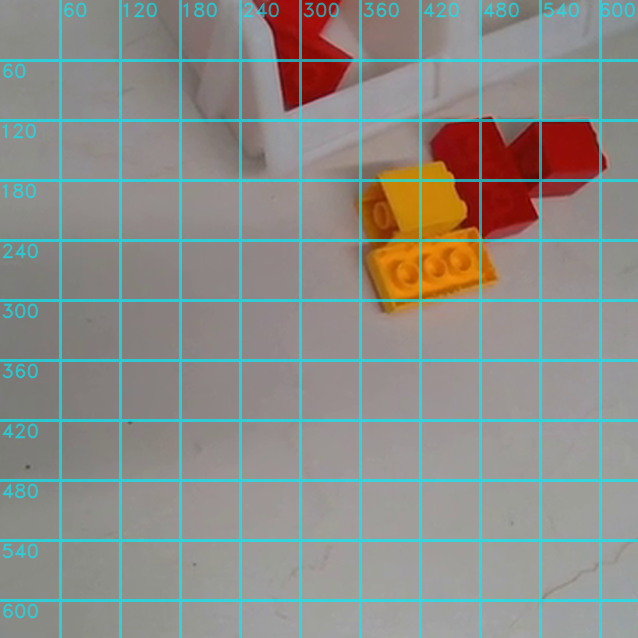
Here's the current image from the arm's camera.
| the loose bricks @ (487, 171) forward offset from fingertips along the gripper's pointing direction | 0.289 m |
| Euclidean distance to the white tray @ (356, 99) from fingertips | 0.269 m |
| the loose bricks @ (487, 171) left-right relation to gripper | right |
